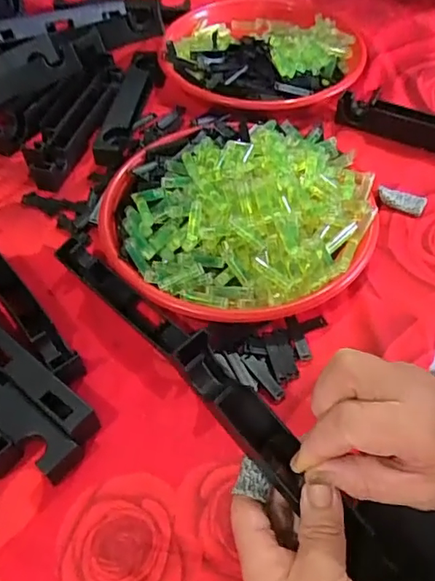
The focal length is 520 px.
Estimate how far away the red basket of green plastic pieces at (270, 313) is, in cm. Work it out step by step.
Edge pixels: (96, 227), (380, 227)
Real size ≈ 26.6 cm
Size in pixels = 380 − 96 = 284 px
Depth = focal length × real size / size in pixels = 520 × 26.6 / 284 = 48.7 cm
